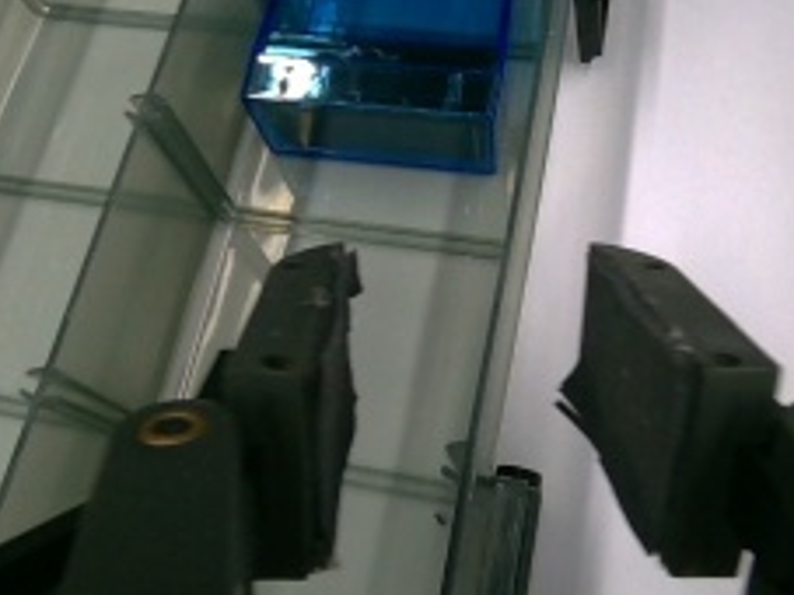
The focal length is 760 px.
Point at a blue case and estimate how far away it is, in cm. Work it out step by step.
Pixel: (372, 89)
Edges: (268, 10), (505, 34)
Size in the image = √((505 - 268)² + (34 - 10)²) = 238 px
Actual size ≈ 4.8 cm
Distance from the camera = focal length · actual size / size in the image = 760 · 4.8 / 238 = 15.3 cm
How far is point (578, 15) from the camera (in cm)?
15.1
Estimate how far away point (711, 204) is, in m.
0.153
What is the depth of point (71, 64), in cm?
18.1
